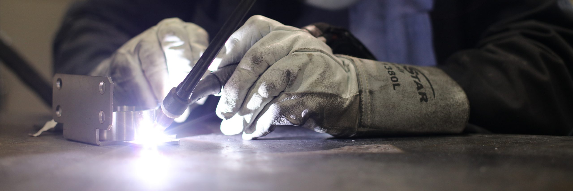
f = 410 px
The real-world width of the small metal plate is close to 6.8 centimetres.
The distance between the lens and the white welding glove at <328, 89> is 42.0 centimetres.
The glove cuff is at a depth of 46.3 centimetres.
